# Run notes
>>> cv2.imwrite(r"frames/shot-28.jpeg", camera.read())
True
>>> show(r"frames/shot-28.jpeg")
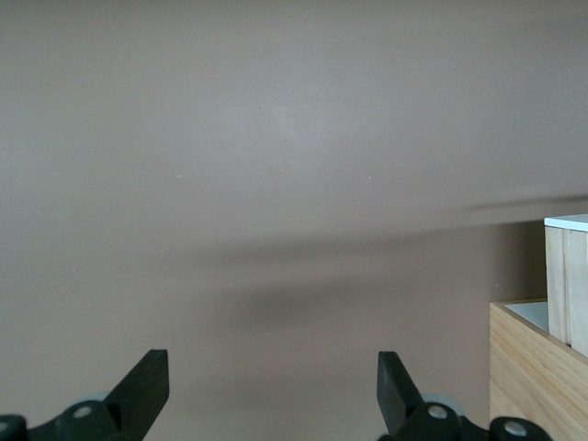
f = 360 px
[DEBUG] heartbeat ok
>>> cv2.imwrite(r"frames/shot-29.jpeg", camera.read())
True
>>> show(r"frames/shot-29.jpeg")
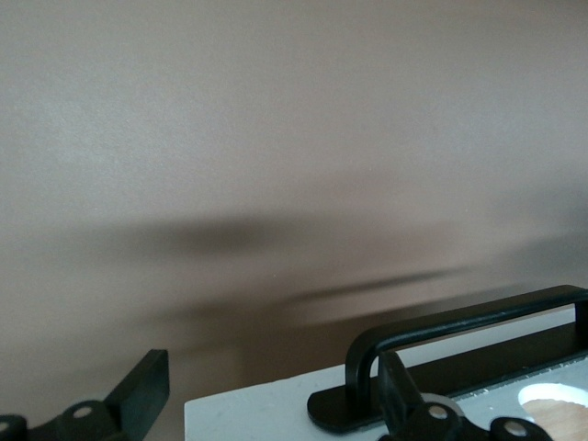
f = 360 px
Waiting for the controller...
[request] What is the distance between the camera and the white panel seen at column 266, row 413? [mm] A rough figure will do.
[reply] about 185 mm
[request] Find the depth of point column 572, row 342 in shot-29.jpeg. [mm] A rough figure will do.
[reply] about 215 mm
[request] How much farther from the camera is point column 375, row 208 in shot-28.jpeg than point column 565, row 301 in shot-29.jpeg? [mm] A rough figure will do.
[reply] 308 mm
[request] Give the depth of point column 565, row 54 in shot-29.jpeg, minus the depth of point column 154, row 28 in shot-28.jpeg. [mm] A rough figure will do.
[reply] -96 mm
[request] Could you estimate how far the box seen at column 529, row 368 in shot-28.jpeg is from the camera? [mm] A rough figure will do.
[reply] about 458 mm
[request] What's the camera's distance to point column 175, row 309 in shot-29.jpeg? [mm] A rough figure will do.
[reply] about 280 mm
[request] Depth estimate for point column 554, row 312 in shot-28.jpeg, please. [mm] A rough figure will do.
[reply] about 423 mm
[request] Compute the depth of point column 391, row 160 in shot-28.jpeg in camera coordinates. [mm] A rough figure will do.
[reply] about 508 mm
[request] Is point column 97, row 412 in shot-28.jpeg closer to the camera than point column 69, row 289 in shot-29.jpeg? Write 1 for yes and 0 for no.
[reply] 1
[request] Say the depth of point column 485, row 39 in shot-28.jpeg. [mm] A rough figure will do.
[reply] about 482 mm
